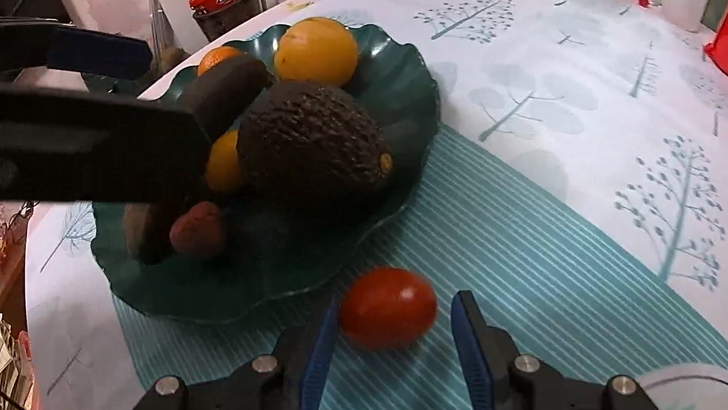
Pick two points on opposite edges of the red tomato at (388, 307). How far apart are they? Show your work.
Actual size: about 2.9 cm
Edge pixels: (388, 267), (388, 348)
Size in the image = 348 - 267 = 81 px
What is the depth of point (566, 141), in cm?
17.9
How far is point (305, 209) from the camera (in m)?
0.14
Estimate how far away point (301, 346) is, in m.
0.08
